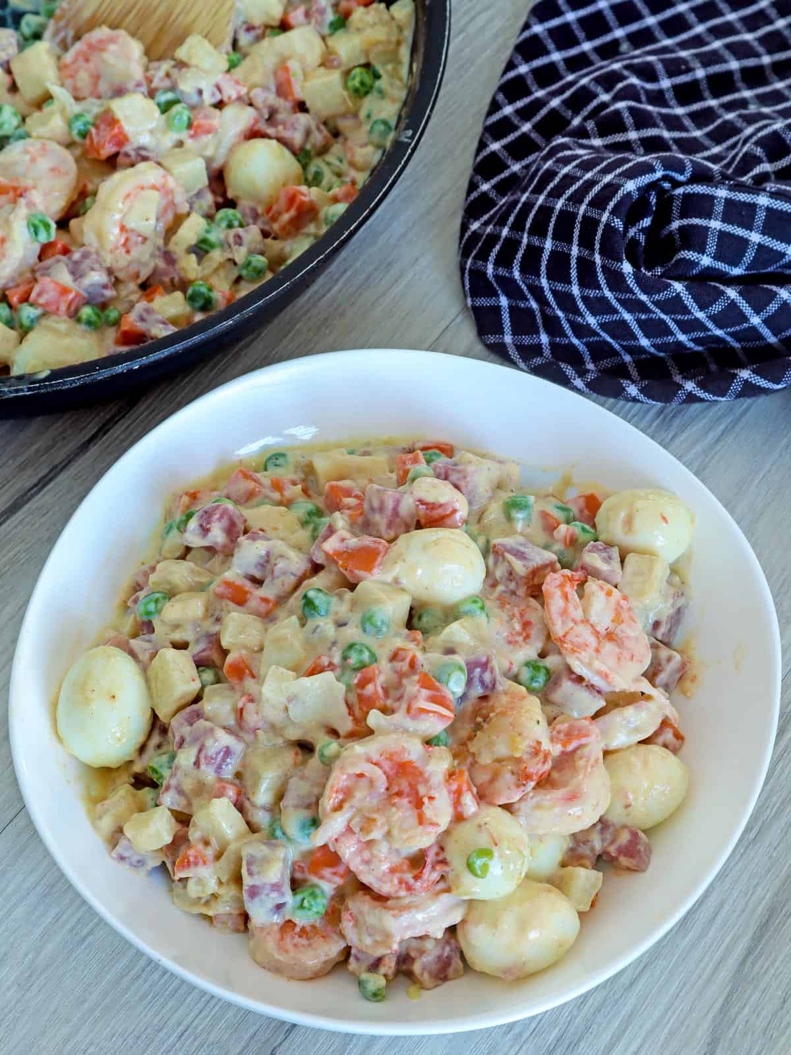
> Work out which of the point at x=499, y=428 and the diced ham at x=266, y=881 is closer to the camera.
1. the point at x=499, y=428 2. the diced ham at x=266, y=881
2
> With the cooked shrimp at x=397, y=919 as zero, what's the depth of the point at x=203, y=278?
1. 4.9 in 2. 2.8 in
1
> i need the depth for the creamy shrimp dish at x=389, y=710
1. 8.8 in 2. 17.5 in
2
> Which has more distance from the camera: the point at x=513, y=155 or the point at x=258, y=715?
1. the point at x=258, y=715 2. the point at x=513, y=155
2
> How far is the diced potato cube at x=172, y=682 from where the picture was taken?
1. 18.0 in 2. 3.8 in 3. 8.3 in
1
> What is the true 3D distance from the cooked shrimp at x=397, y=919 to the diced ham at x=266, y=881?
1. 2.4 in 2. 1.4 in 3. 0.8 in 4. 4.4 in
2
